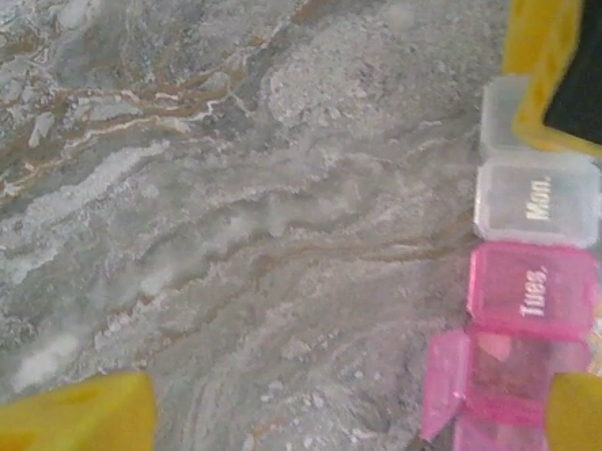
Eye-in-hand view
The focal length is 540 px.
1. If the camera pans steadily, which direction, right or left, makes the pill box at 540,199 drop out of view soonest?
Left
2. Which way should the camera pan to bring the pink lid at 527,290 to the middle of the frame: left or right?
Right
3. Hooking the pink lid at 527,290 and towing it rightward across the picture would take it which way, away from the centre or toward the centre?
Away from the centre
